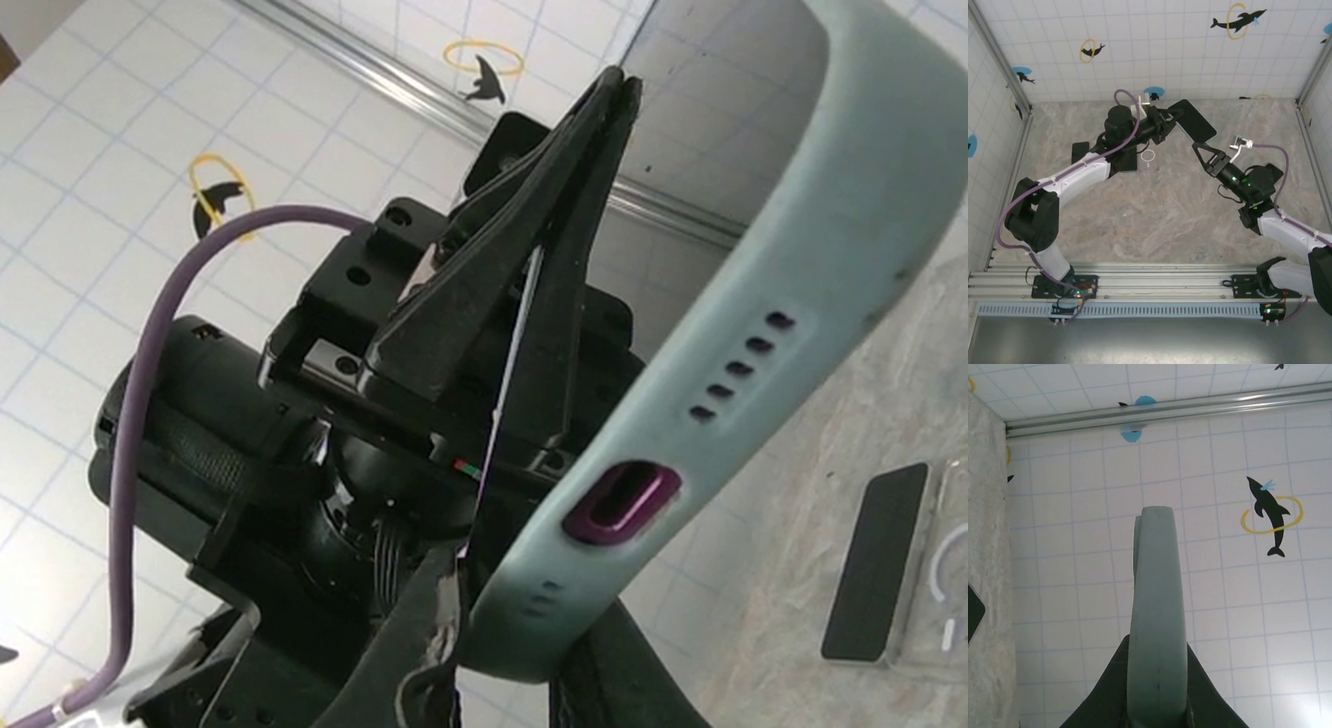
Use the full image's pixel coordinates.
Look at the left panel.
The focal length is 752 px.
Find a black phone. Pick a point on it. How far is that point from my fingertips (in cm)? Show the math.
Where the fingertips would meet: pixel (511, 587), depth ≈ 9.5 cm
Black phone: pixel (875, 564), depth ≈ 51.8 cm
Forward = object depth − fingertip depth = 51.8 − 9.5 = 42.3 cm
Right of the fingertips ≈ 26.3 cm
Down from the fingertips ≈ 14.0 cm
Total distance = √(forward² + right² + down²) = √(42.3² + 26.3² + 14.0²) = 51.7 cm
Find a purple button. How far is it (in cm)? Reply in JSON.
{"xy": [625, 506], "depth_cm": 6.5}
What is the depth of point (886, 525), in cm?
52.9
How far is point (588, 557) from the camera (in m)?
0.068
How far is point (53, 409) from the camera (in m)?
0.746
